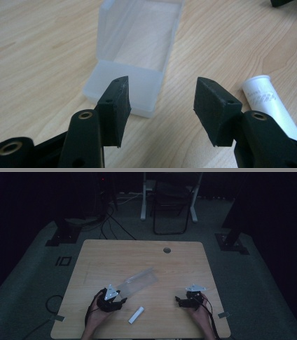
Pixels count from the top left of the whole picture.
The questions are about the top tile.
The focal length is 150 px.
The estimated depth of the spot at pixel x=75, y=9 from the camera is 26.2 cm.
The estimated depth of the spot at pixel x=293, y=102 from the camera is 15.6 cm.
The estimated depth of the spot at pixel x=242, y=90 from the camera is 16.6 cm.
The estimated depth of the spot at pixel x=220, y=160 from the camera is 13.1 cm.
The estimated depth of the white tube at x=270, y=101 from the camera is 13.3 cm.
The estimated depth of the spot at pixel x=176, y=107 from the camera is 15.9 cm.
